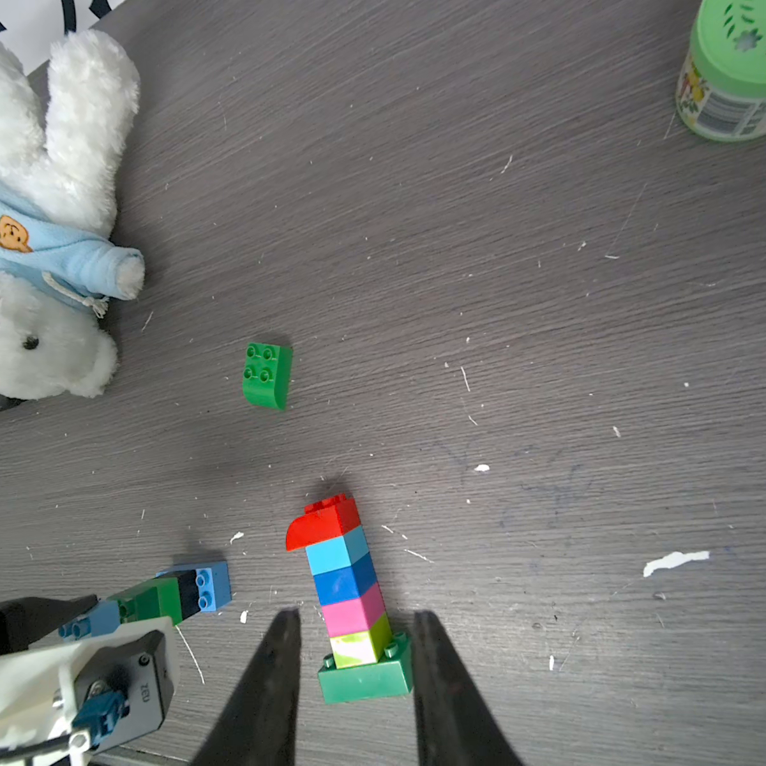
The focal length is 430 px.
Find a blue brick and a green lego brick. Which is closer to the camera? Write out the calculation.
Blue brick: at (341, 583), depth: about 28.8 cm
Green lego brick: at (269, 360), depth: about 33.6 cm
Comparison: 28.8 < 33.6
Answer: blue brick
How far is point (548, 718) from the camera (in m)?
0.262
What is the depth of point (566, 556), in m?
0.262
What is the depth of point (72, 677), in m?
0.178
